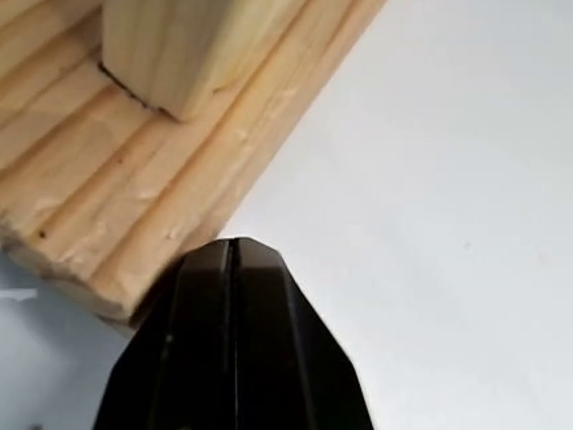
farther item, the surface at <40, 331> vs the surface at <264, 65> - the surface at <264, 65>
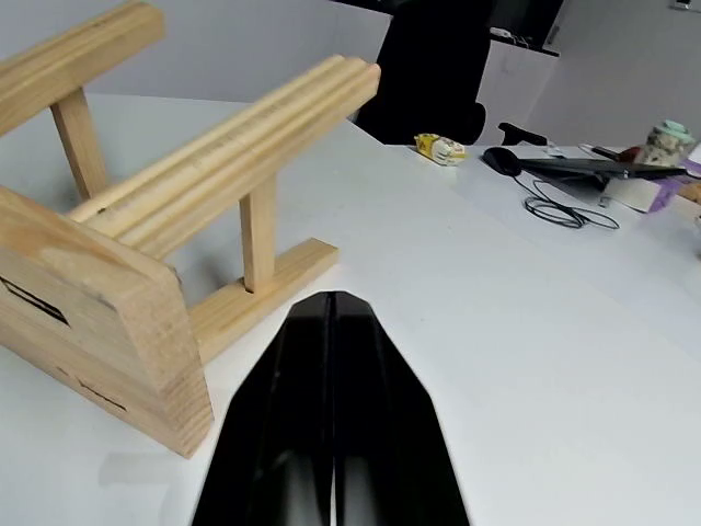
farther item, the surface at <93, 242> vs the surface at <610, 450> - the surface at <610, 450>
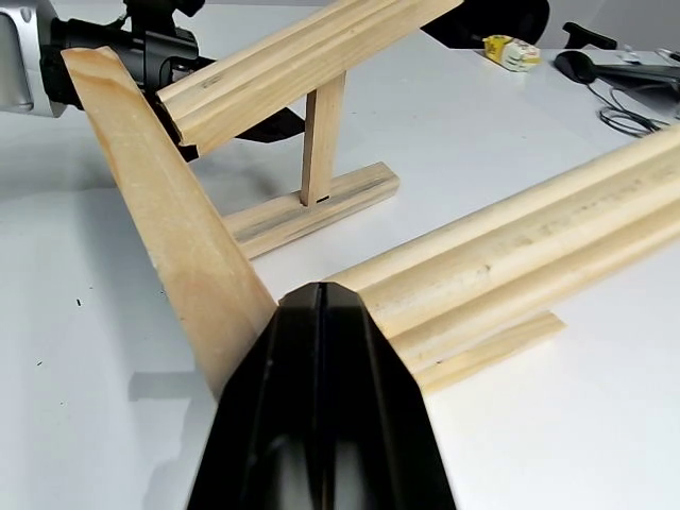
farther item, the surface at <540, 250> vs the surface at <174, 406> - the surface at <174, 406>
